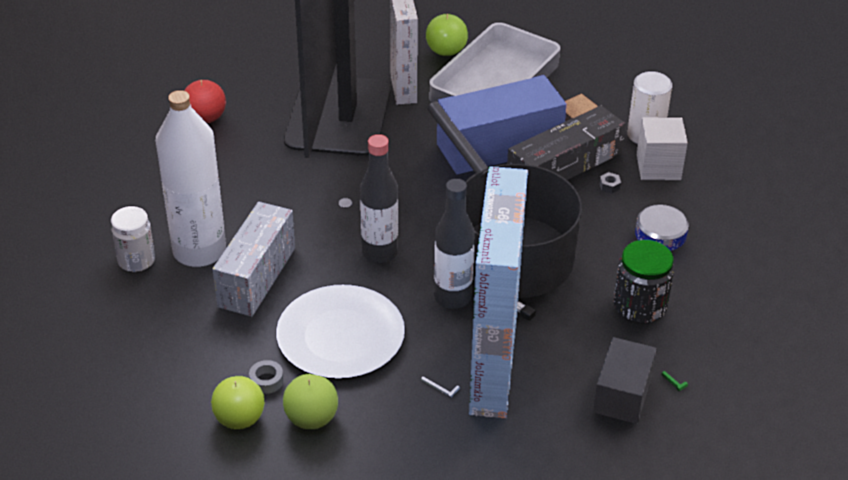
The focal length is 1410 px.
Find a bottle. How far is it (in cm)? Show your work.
Position in the image: (190, 184)
Endpoints: (162, 181), (217, 175)
Apparent size = √((217 − 162)² + (181 − 175)²) = 55 px
True size ≈ 8.6 cm
Depth = focal length × true size ÷ apparent size = 1410 × 8.6 ÷ 55 = 220.5 cm
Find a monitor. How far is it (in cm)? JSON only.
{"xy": [344, 103], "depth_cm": 253.8}
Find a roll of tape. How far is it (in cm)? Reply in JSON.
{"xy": [264, 369], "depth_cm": 212.1}
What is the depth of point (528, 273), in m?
2.213
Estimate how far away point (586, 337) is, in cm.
218.8
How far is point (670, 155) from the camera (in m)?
2.431
